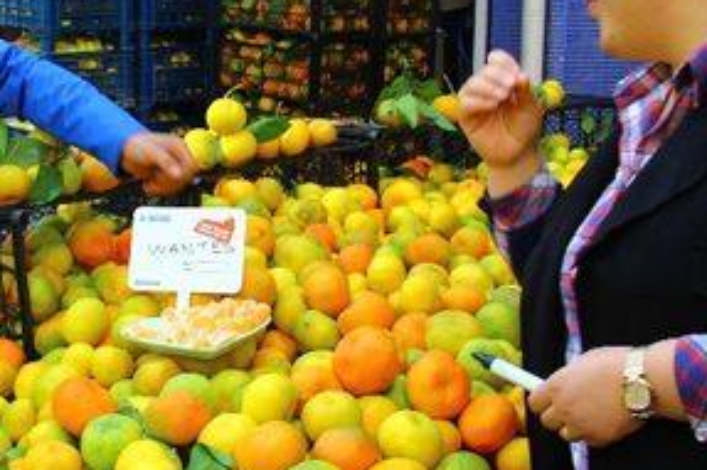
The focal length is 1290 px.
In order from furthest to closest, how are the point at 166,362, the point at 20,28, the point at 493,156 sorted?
the point at 20,28 → the point at 166,362 → the point at 493,156

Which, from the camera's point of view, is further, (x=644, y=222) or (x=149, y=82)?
(x=149, y=82)

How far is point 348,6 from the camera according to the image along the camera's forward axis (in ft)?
25.8

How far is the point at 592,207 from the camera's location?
205 cm

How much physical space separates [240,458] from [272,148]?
68.1 inches

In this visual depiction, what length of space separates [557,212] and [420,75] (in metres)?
6.03

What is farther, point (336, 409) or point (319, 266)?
point (319, 266)

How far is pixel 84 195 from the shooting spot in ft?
10.8

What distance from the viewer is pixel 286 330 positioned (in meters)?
3.04

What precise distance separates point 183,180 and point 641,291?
160 centimetres

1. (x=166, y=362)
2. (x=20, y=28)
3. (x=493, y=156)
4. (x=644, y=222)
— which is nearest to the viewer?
(x=644, y=222)

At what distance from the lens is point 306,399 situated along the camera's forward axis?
2.64 metres

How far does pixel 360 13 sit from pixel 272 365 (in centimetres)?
530

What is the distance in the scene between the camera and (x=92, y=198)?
332 centimetres

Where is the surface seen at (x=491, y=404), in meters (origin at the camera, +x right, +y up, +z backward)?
(0.27, -0.33, -2.56)

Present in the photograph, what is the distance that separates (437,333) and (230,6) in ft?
19.4

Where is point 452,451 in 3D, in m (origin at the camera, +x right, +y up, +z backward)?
(0.19, -0.41, -2.50)

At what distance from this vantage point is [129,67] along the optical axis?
8370mm

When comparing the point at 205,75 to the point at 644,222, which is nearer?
the point at 644,222

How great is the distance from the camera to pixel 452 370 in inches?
101

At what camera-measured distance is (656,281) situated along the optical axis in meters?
1.90

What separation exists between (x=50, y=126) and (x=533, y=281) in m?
1.62

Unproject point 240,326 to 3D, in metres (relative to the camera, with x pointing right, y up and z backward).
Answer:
(-0.25, -0.20, -2.82)
